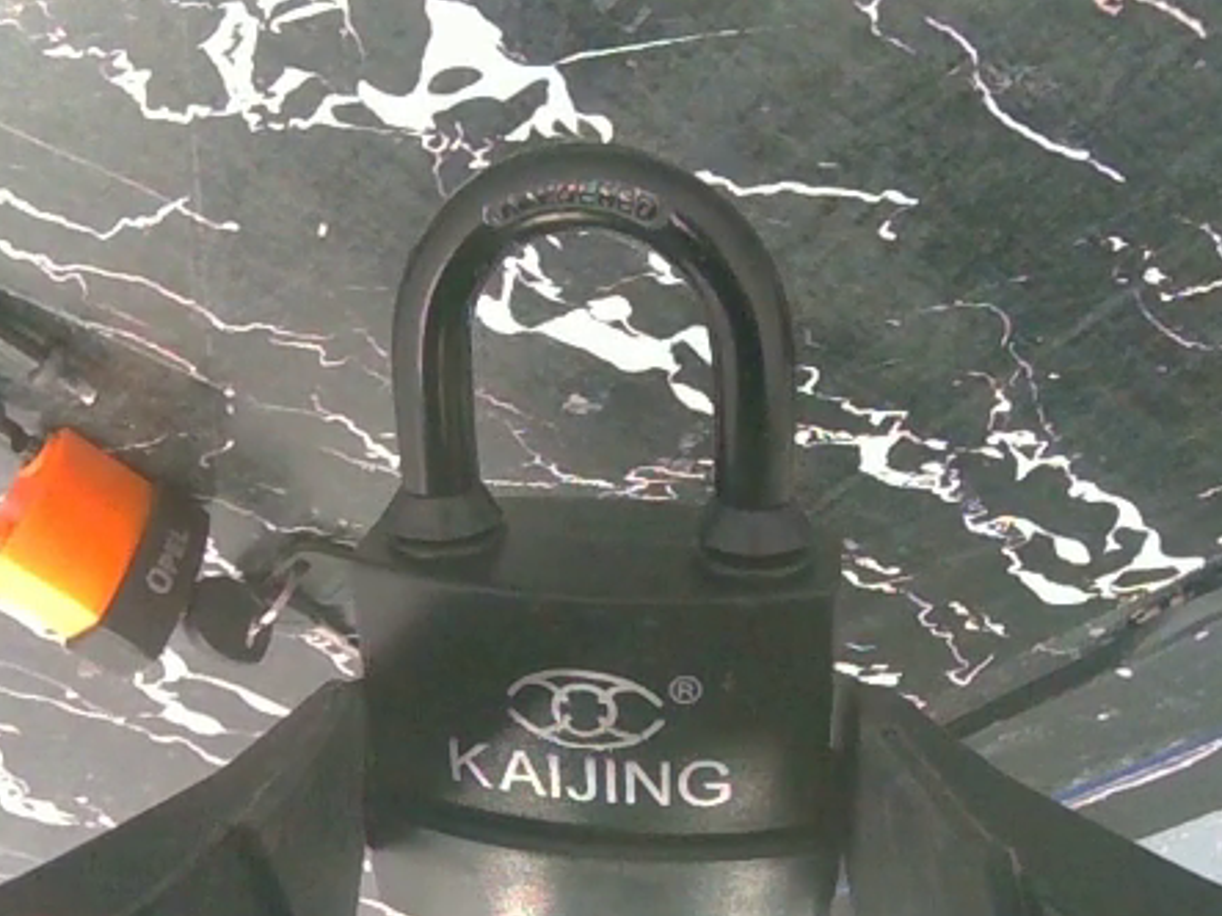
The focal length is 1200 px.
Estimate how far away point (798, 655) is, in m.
0.128
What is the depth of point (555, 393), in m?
0.270
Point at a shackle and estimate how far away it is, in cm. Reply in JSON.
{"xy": [561, 186], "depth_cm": 11.4}
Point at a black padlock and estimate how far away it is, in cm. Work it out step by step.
Location: (602, 798)
Edge pixels: (359, 556), (836, 550)
Span in the image = sqrt((836 - 359)^2 + (556 - 550)^2) = 477 px
True span ≈ 5.3 cm
Depth = focal length * true span / span in the image = 1200 * 5.3 / 477 = 13.3 cm
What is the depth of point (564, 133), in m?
0.216
